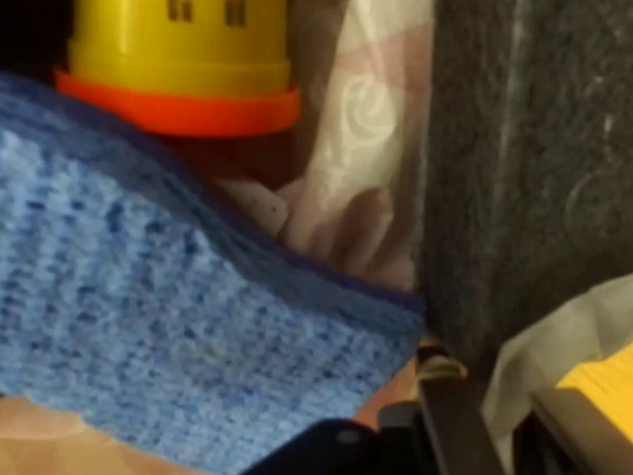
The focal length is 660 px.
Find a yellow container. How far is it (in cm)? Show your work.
Location: (181, 35)
Edge pixels: (68, 55), (288, 55)
Span in the image = 288 - 68 = 220 px
True span: about 4.2 cm
Depth = focal length * true span / span in the image = 660 * 4.2 / 220 = 12.6 cm
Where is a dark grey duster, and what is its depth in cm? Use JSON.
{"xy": [567, 145], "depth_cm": 12.2}
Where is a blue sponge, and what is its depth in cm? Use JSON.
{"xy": [110, 270], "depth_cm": 12.0}
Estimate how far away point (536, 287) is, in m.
0.135
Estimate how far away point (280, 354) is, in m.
0.139
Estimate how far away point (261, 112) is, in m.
0.132
